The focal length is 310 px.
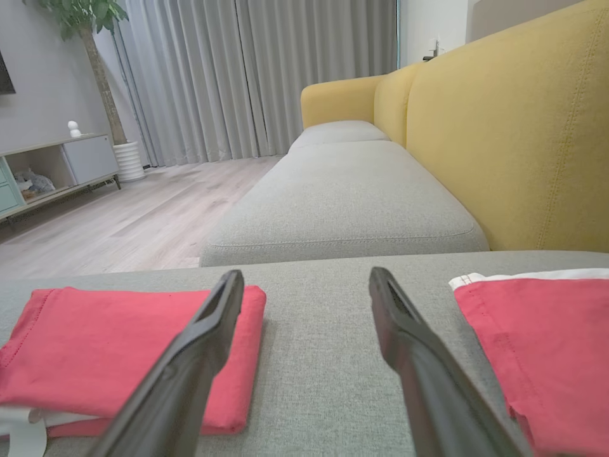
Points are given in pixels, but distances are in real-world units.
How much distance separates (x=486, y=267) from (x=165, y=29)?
4.00 meters

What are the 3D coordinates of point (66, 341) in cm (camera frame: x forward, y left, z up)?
(22.4, 17.9, -8.4)

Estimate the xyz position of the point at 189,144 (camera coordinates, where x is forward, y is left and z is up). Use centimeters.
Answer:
(372.8, 134.0, 98.0)

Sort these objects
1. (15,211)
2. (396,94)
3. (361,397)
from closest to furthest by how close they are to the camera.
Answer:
(361,397) < (396,94) < (15,211)

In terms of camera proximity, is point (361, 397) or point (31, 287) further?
point (31, 287)

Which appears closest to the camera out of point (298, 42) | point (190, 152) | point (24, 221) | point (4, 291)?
point (4, 291)

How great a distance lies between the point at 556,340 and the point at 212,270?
1.263ft

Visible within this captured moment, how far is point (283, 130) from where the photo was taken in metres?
3.58

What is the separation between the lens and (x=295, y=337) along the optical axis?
0.26 meters

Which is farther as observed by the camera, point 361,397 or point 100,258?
point 100,258

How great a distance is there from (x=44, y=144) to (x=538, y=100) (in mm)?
2724

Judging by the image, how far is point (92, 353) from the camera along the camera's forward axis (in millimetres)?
214

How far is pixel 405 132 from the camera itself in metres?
1.54

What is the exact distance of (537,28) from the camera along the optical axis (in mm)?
539

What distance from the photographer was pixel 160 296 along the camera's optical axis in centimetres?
27.4

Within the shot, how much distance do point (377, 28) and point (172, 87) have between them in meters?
2.23

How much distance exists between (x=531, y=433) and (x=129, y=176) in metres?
3.54

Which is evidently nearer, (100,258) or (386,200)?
(386,200)

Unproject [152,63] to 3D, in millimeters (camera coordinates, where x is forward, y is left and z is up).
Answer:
(3459, 1638, 1772)

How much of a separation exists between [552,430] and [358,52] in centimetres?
364.4

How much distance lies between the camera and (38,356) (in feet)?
0.69

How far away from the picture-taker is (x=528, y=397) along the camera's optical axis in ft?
0.56

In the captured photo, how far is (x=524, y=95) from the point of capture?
1.704 ft
